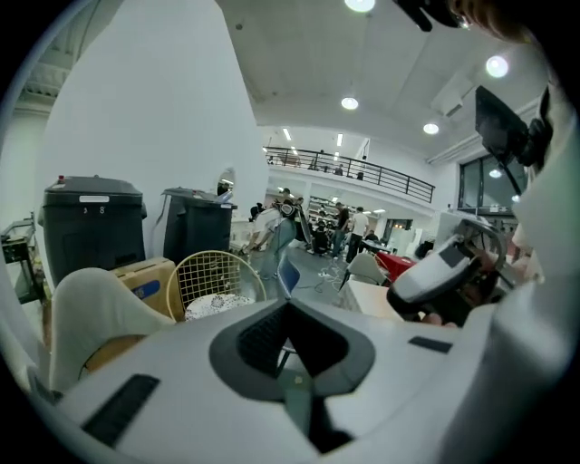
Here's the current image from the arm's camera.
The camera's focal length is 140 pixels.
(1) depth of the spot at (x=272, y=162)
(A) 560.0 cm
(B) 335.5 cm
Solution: A
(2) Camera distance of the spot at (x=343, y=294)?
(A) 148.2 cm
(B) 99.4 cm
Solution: B
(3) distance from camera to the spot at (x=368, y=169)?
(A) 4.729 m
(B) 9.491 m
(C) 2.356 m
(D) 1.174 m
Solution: A
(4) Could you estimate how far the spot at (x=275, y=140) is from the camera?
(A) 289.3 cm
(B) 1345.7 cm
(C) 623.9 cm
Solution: C
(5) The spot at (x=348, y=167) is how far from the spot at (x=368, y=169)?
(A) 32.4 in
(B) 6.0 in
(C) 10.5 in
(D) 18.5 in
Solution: A
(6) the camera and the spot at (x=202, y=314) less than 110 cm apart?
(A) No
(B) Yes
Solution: B
